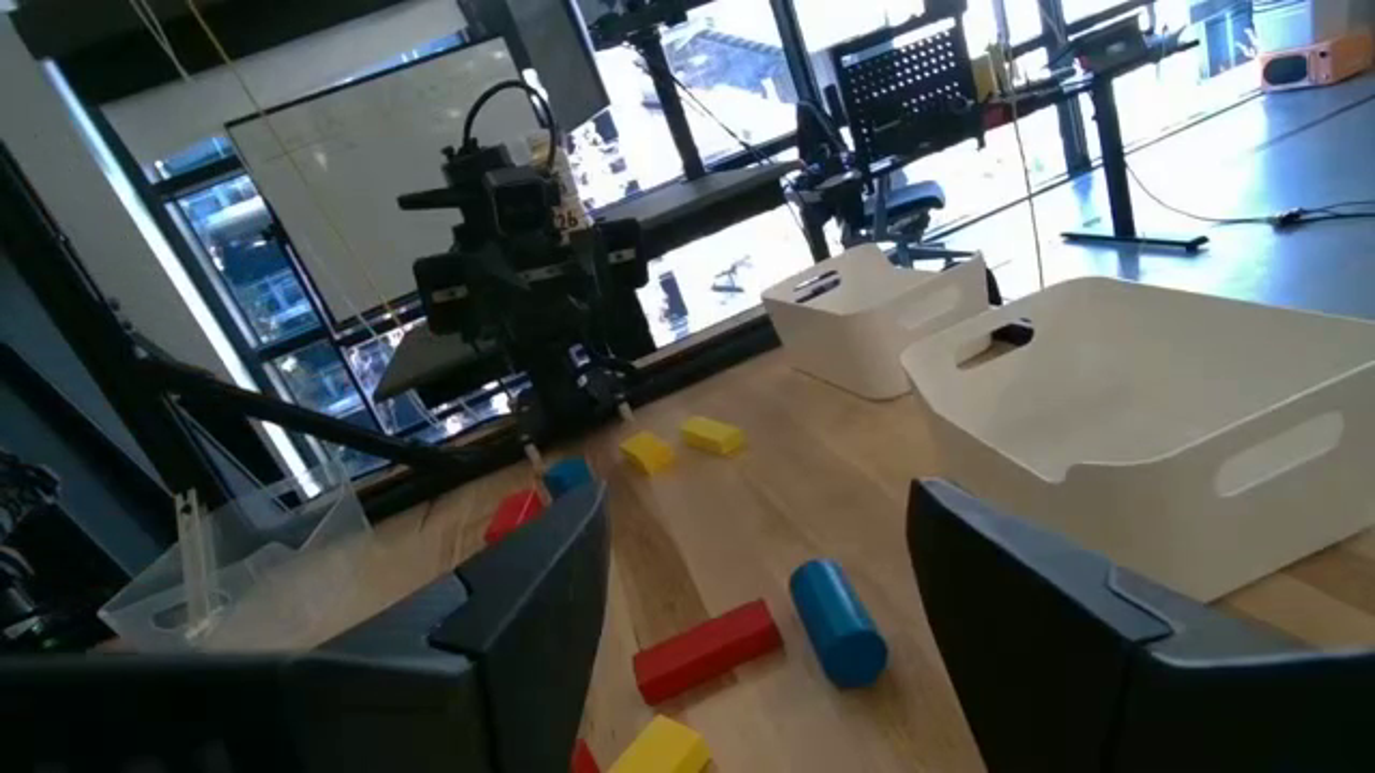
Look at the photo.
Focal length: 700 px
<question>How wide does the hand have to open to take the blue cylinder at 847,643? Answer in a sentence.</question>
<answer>To fit around the blue cylinder at 847,643, the fingers should spread 2.8cm.</answer>
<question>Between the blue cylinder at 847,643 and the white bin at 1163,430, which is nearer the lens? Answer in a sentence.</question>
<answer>Comparing the white bin at 1163,430 with the blue cylinder at 847,643, the nearer to the camera is the blue cylinder.</answer>
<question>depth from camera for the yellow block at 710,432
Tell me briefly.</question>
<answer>The camera depth at the yellow block at 710,432 is 60.5cm.</answer>
